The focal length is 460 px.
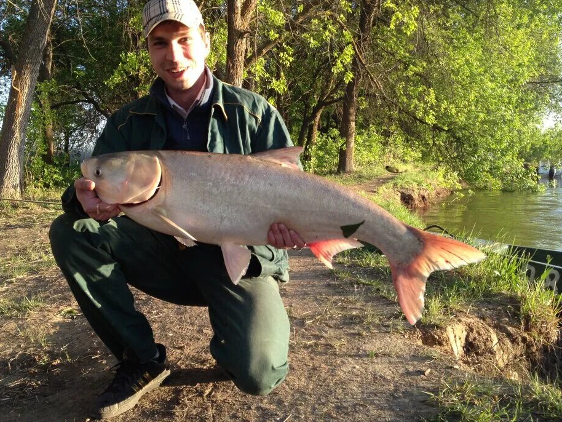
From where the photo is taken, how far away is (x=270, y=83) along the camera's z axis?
44.6 ft

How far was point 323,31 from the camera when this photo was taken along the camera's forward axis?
12000mm

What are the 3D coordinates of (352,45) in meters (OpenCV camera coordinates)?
(2.03, -4.73, 13.19)

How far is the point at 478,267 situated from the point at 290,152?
2778 millimetres

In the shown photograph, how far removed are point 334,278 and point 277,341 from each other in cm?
203

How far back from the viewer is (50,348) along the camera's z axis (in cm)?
307

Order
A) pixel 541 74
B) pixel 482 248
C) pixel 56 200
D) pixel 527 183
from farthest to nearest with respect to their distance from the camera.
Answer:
pixel 541 74
pixel 527 183
pixel 56 200
pixel 482 248

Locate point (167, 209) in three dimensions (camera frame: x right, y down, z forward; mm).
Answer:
(-595, -8, 2397)

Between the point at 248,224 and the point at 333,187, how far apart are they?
0.50 meters

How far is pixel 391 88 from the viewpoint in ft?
49.2

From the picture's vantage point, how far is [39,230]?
21.9ft

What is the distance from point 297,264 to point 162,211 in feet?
9.45

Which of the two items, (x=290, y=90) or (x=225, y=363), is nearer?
(x=225, y=363)

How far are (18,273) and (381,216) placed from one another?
3.83 m

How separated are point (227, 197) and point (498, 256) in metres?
3.42

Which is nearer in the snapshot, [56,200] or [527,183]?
[56,200]

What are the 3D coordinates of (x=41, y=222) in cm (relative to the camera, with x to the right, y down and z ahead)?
(-378, 18, 720)

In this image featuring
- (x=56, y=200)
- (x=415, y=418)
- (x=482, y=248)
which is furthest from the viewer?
(x=56, y=200)

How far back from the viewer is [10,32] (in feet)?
47.0

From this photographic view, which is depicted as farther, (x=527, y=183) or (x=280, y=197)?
(x=527, y=183)

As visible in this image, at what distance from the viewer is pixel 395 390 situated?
8.21ft

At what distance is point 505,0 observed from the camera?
14.7 metres

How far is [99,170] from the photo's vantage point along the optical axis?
2.38m
